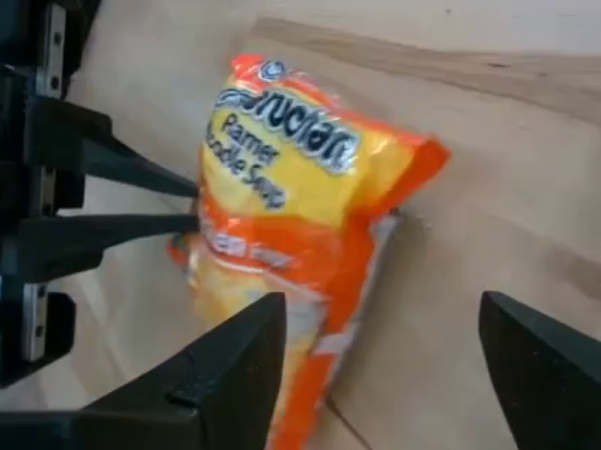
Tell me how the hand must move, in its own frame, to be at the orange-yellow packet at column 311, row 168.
Left 2.3 centimetres; up 2.5 centimetres; forward 4.8 centimetres
